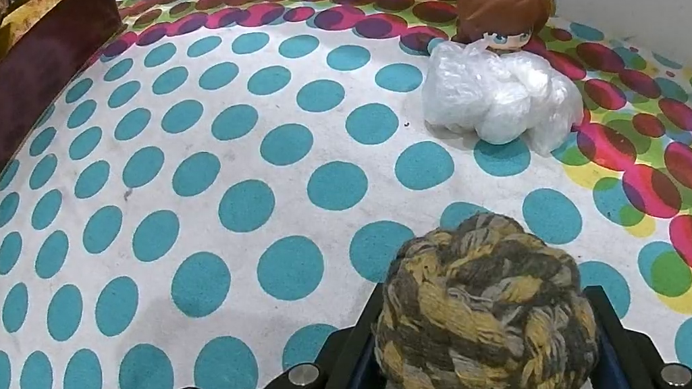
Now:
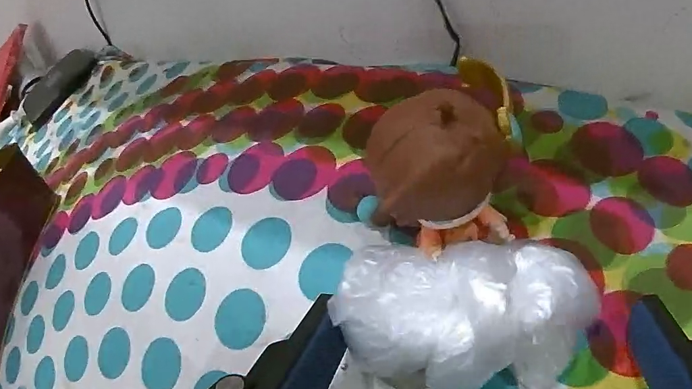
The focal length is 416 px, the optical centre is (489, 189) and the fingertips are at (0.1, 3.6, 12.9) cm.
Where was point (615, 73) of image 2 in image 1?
[612, 19]
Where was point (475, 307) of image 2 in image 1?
[527, 81]
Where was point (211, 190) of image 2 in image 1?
[299, 26]
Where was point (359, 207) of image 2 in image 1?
[429, 45]
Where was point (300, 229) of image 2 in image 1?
[378, 53]
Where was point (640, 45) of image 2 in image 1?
[634, 1]
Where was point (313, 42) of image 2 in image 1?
out of view
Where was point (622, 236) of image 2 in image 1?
[605, 99]
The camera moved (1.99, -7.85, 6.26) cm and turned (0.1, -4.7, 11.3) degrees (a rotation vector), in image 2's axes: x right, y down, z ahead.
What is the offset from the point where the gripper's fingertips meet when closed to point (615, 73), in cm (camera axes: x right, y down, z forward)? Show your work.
Match in image 1: (612, 19)
Lens distortion: too large to triangulate
Depth by eye ~ 19.6 cm
Right of the camera ~ 6.3 cm
Down from the camera ~ -5.8 cm
From the fingertips = (right, down, depth) - fingertips = (6.3, -5.8, 19.6) - (0.1, 3.6, 12.9) = (6.2, -9.4, 6.7) cm
Between the fingers? no
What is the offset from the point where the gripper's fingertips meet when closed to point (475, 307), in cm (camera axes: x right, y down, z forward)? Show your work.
Match in image 1: (527, 81)
Lens distortion: small
With the camera's turn undone = (527, 81) rotated by (-0.1, 4.7, -11.3) degrees = (539, 72)
Disparity in y = 72 - 307 = -235 px
Pixels from centre = 72 - 189 = -117 px
Depth = (focal length * move down - pixels from centre * move ahead) / disparity = (416 * (-7.85) - (-117) * 6.26) / (-235) = (-3265.6 - (-732.42)) / (-235) = -2533.18 / (-235) = 10.8 cm
Right of the camera = (x - centre x) * depth / focal length = (475 - 489) * 10.8 / 416 = -0.4 cm
Down from the camera = (y - centre y) * depth / focal length = (307 - 189) * 10.8 / 416 = 3.1 cm
From the fingertips = (right, down, depth) - fingertips = (-0.4, 3.1, 10.8) - (0.1, 3.6, 12.9) = (-0.5, -0.5, -2.1) cm
Between the fingers? maybe
